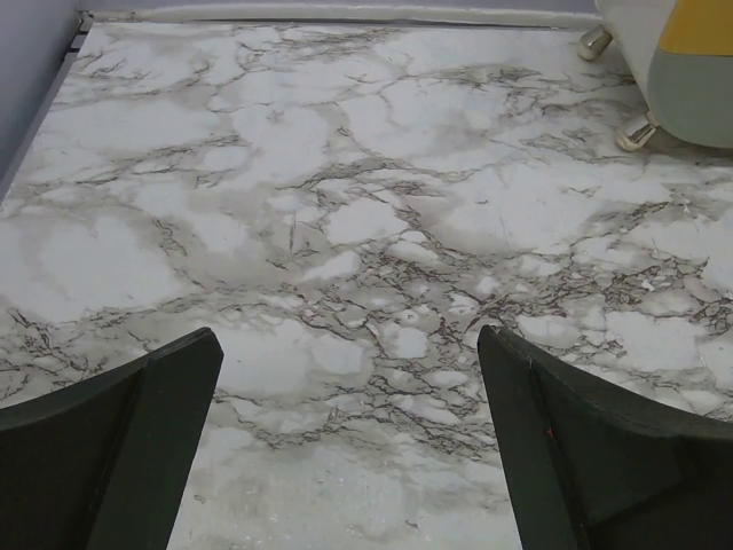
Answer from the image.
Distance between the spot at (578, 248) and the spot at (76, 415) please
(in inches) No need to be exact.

13 inches

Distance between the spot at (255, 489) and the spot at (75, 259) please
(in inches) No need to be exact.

8 inches

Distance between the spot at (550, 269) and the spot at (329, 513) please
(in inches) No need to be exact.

8 inches

